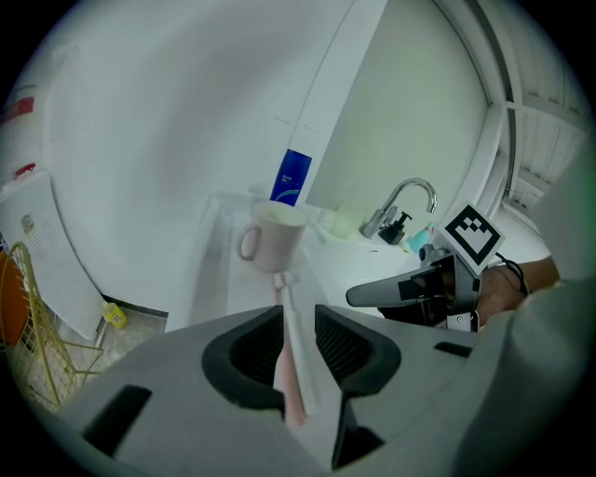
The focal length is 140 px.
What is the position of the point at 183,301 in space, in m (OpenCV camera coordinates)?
(-0.116, 0.065, 0.111)

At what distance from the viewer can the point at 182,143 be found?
23.3 centimetres

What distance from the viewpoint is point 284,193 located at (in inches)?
10.71

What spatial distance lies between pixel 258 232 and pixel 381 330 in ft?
0.542

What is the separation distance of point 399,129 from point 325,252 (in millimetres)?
659

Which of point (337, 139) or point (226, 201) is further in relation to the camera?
point (337, 139)

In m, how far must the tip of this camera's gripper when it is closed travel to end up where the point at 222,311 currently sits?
0.109

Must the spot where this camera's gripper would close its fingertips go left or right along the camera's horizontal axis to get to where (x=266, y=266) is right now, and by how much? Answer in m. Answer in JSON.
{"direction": "left", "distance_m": 0.057}

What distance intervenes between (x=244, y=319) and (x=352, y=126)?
0.631 metres

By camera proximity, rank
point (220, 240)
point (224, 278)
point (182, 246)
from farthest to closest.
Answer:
point (182, 246) → point (220, 240) → point (224, 278)

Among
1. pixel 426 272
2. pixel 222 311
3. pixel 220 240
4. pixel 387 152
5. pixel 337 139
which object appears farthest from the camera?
pixel 387 152

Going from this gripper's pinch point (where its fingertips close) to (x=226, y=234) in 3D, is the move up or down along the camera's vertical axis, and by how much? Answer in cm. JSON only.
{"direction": "up", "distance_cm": 5.9}

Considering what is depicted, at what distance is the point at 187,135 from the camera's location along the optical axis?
0.228 metres

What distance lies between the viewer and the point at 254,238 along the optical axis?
0.617ft

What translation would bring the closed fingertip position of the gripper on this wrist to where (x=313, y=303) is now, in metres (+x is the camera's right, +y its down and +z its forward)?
(0.014, 0.048, 0.094)

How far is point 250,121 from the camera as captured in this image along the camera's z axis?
0.254 meters

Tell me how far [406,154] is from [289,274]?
0.786 m

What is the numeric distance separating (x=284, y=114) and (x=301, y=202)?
23.4 cm

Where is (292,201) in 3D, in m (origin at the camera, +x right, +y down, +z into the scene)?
(-0.013, -0.074, 0.289)

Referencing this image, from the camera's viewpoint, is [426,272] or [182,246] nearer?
[426,272]

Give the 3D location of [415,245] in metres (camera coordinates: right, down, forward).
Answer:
(0.625, 0.045, 0.626)

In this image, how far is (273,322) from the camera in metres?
0.091

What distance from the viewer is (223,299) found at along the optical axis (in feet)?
0.508

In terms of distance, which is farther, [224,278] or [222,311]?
[224,278]

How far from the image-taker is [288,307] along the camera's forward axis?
0.182 metres

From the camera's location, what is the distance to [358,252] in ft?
1.430
